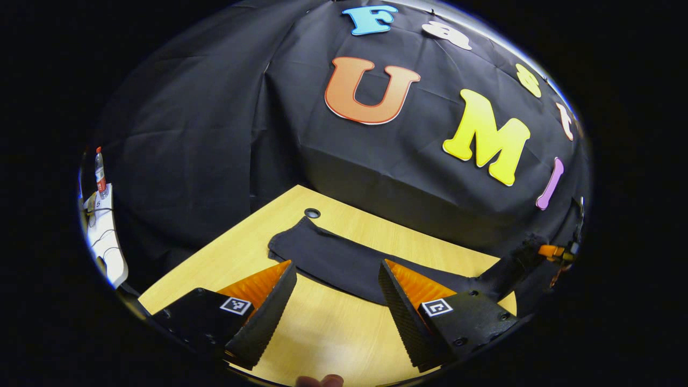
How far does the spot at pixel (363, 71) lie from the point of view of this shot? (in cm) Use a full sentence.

The spot at pixel (363, 71) appears at a camera distance of 44.9 centimeters.

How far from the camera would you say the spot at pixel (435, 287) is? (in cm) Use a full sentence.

The distance from the camera to the spot at pixel (435, 287) is 8.8 centimeters.

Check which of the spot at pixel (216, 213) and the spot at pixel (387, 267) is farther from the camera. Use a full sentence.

From the camera's viewpoint, the farther of the spot at pixel (216, 213) and the spot at pixel (387, 267) is the spot at pixel (216, 213).

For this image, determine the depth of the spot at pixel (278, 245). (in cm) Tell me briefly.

The depth of the spot at pixel (278, 245) is 35.9 centimeters.

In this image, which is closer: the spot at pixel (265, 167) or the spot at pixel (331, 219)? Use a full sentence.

Of the spot at pixel (265, 167) and the spot at pixel (331, 219), the one in front from the camera's view is the spot at pixel (331, 219).

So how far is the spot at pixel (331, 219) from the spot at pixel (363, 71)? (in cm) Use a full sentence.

The distance of the spot at pixel (331, 219) from the spot at pixel (363, 71) is about 60.4 centimeters.

